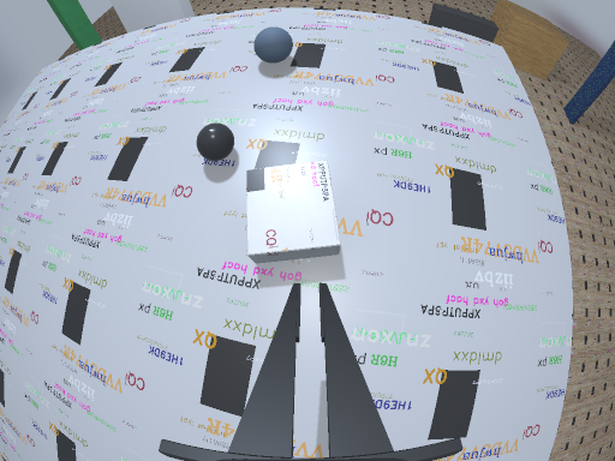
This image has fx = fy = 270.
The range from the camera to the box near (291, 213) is 23.3 cm.
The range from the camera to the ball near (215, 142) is 25.9 cm.
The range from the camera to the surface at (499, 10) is 139.2 cm.
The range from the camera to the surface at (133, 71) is 39.0 cm.
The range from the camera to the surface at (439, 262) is 24.2 cm.
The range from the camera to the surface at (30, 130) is 38.6 cm.
